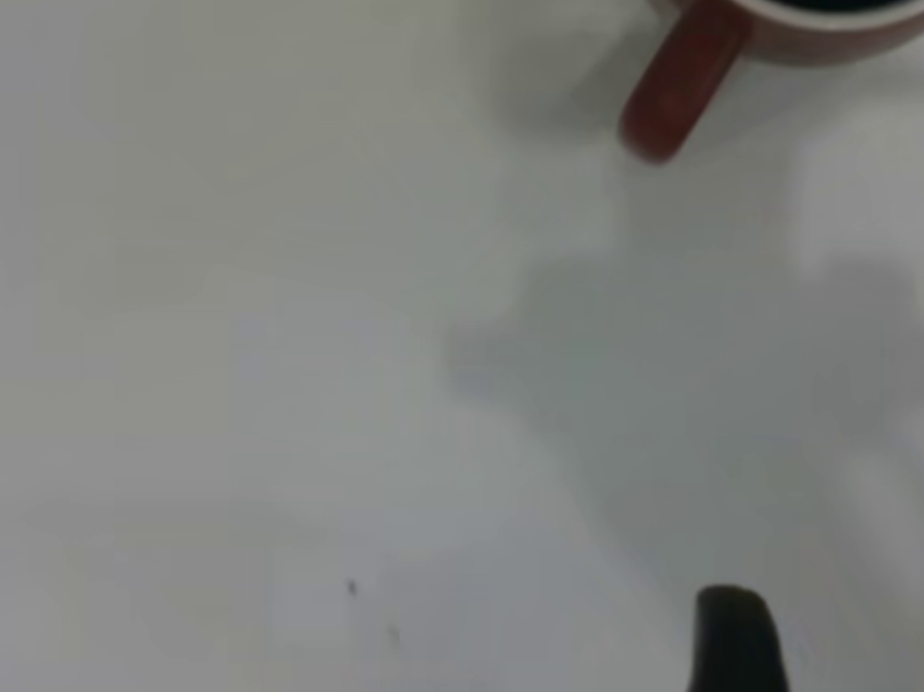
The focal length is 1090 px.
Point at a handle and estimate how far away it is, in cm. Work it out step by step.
Location: (691, 65)
Endpoints: (655, 59), (713, 95)
Apparent span = √((713 - 655)² + (95 - 59)²) = 68 px
Physical span ≈ 1.6 cm
Depth = focal length · physical span / apparent span = 1090 · 1.6 / 68 = 25.6 cm
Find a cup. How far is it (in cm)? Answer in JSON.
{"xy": [787, 20], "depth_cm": 22.7}
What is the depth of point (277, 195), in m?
0.337
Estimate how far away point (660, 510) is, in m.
0.352
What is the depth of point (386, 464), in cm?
35.8
